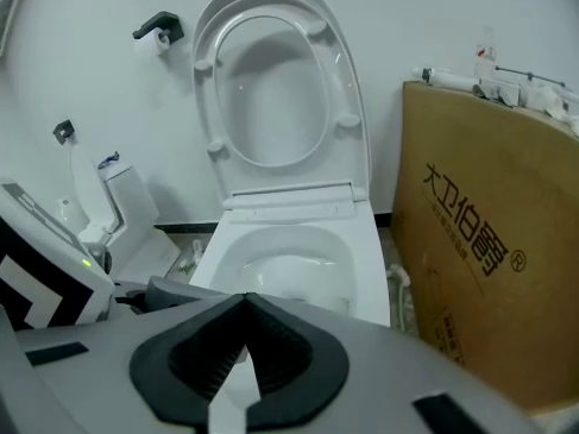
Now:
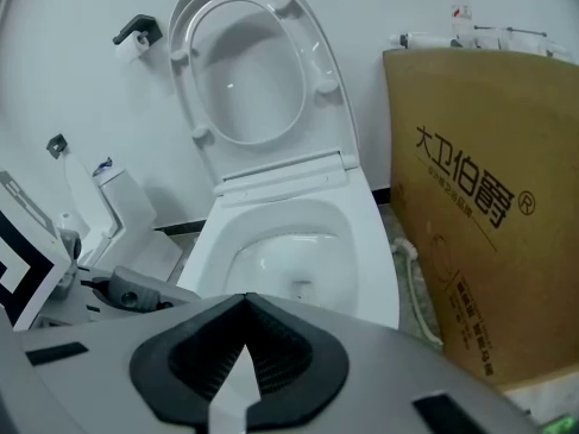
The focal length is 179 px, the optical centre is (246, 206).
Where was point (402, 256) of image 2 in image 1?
[395, 282]
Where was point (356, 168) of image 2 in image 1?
[364, 200]
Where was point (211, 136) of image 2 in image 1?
[226, 151]
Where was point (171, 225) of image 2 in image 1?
[171, 224]
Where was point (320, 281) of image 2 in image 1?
[318, 301]
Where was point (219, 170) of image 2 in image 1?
[230, 185]
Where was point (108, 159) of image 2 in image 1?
[116, 154]
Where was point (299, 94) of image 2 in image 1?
[319, 121]
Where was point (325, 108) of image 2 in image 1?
[343, 141]
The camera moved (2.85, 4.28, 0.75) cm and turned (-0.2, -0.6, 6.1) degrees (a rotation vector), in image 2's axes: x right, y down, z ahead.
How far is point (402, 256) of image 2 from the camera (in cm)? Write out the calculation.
In image 1: (395, 282)
Lens distortion: too large to triangulate
Estimated depth ≈ 54.2 cm
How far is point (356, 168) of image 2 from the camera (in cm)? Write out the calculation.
In image 1: (364, 200)
Lens distortion: too large to triangulate
Estimated depth ≈ 36.1 cm
